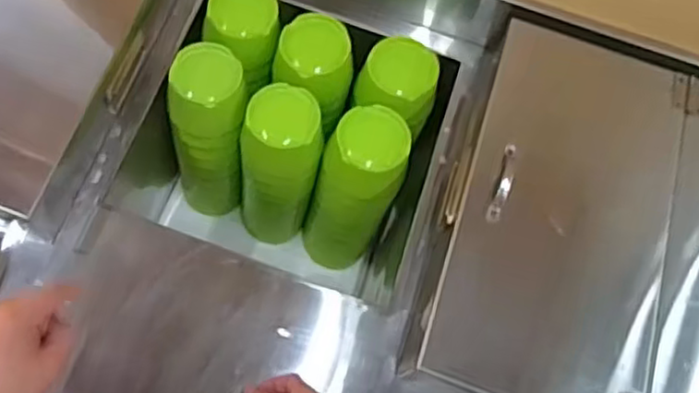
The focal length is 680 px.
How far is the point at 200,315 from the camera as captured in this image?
71.8 cm

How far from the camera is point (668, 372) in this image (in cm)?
176.6

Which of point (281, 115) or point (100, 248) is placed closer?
point (100, 248)

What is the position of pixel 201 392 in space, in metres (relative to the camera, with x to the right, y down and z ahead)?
(-0.158, 0.208, 0.719)

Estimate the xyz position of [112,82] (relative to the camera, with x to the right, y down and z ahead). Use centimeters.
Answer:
(-27.4, -13.2, 75.5)

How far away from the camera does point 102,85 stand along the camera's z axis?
742mm

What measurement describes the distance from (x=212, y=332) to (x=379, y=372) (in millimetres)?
193

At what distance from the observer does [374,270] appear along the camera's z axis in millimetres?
1118

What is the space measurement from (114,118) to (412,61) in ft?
1.250

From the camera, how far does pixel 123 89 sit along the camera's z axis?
2.604 ft

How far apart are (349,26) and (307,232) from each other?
0.388 meters

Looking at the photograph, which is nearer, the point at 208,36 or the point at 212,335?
the point at 212,335

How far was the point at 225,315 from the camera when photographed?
0.728 m

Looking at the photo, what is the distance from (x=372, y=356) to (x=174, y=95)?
15.75 inches

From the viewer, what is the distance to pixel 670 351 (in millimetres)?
1807

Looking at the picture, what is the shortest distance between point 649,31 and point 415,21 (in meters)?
0.342

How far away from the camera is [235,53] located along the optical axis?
0.867 m

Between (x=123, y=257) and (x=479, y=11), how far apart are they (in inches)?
25.44

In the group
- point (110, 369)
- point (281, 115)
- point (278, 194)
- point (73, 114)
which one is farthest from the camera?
point (278, 194)

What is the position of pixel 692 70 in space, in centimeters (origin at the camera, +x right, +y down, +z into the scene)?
(40.1, -15.0, 84.2)

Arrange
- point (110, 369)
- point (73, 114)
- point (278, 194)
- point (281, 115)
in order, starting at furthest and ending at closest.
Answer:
point (278, 194), point (281, 115), point (73, 114), point (110, 369)

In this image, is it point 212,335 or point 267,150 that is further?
point 267,150

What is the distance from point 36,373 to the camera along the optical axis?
1.774ft
